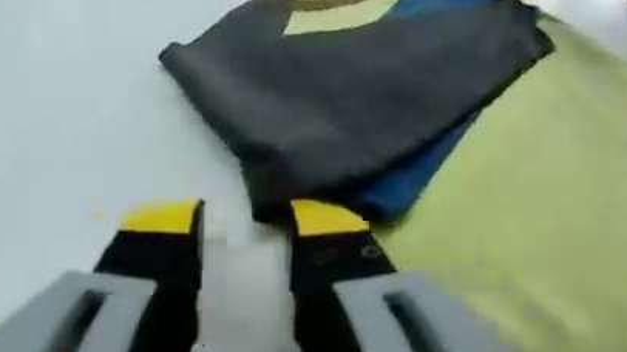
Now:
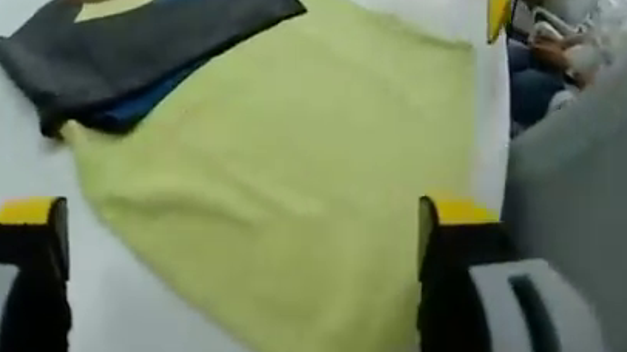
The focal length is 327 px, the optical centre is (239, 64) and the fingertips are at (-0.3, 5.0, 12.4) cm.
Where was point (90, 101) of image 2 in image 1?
[340, 169]
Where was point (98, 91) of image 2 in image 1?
[346, 153]
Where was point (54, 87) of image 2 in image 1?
[273, 135]
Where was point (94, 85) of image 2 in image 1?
[338, 142]
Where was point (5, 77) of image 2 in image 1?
[186, 103]
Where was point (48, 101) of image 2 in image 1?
[265, 157]
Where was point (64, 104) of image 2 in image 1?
[301, 171]
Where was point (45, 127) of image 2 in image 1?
[267, 205]
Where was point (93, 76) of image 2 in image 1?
[331, 125]
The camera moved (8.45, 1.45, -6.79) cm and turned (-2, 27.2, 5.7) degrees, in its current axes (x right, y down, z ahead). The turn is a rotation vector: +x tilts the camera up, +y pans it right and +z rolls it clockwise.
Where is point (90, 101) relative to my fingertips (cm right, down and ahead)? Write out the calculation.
Same point in image 1: (340, 169)
Lens distortion: too large to triangulate
Depth by eye ≈ 20.6 cm
Right of the camera ≈ -10.2 cm
Down from the camera ≈ 2.5 cm
Offset = (right, down, depth) - fingertips = (-10.2, 2.5, 20.6) - (-0.3, 5.0, 12.4) = (-9.9, -2.5, 8.2) cm
Is that point where the fingertips would close? no
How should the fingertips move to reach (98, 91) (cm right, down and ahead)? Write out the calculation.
Same point in image 1: (346, 153)
Lens distortion: too large to triangulate
Depth by eye ≈ 21.7 cm
Right of the camera ≈ -10.1 cm
Down from the camera ≈ 2.0 cm
Offset = (right, down, depth) - fingertips = (-10.1, 2.0, 21.7) - (-0.3, 5.0, 12.4) = (-9.8, -3.0, 9.3) cm
Is that point where the fingertips would close? no
